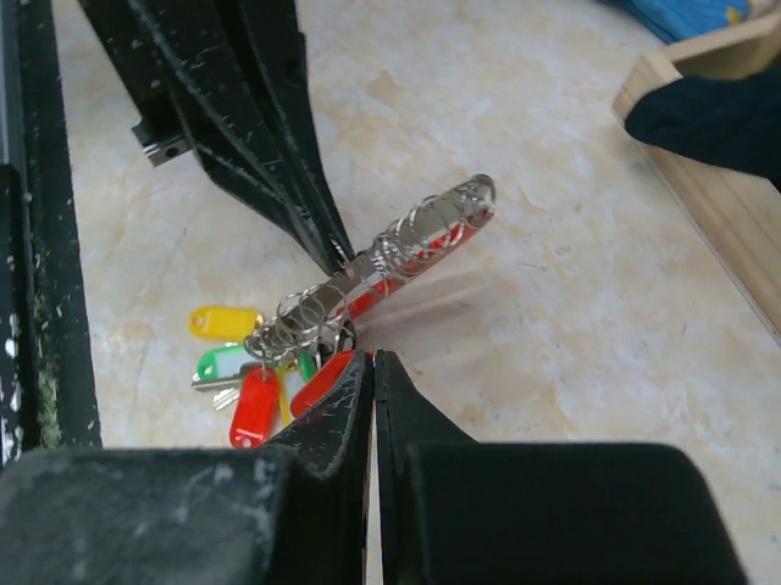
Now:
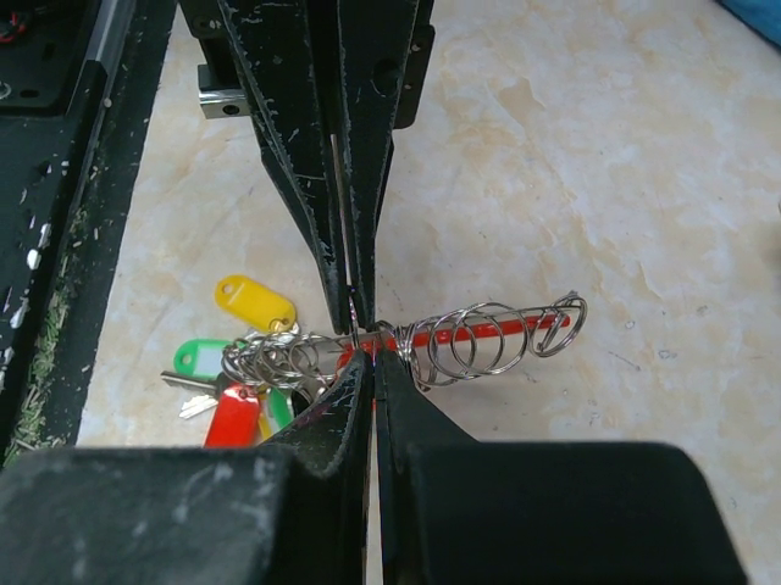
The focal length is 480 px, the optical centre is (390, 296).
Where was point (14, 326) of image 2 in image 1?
[15, 408]
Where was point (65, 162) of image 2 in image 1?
[10, 258]
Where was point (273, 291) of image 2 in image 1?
[233, 305]
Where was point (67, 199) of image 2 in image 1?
[22, 290]
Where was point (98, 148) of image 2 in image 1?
[33, 238]
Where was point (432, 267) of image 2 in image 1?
[357, 243]
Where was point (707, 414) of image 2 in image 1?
[606, 285]
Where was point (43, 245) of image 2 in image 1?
[16, 334]
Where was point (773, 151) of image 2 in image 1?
[595, 70]
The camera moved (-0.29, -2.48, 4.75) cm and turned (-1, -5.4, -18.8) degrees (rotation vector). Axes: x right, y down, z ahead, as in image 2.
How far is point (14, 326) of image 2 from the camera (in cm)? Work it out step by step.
Match in image 1: (15, 408)
Lens distortion: small
With the camera's turn undone = (15, 408) rotated by (1, 5.4, 18.8) degrees = (70, 281)
Disparity in x = 70 - 14 = 56 px
Pixels from centre = 70 - 390 = -320 px
Depth = (focal length * move right - pixels from centre * move ahead) / disparity = (480 * (-0.29) - (-320) * 4.75) / 56 = (-139.2 - (-1520)) / 56 = 1380.8 / 56 = 24.7 cm
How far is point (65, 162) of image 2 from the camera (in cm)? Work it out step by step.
Match in image 1: (10, 258)
Lens distortion: small
With the camera's turn undone = (10, 258) rotated by (1, 5.4, 18.8) degrees = (108, 146)
Disparity in x = 108 - 65 = 43 px
Pixels from centre = 108 - 390 = -282 px
Depth = (focal length * move right - pixels from centre * move ahead) / disparity = (480 * (-0.29) - (-282) * 4.75) / 43 = (-139.2 - (-1339.5)) / 43 = 1200.3 / 43 = 27.9 cm
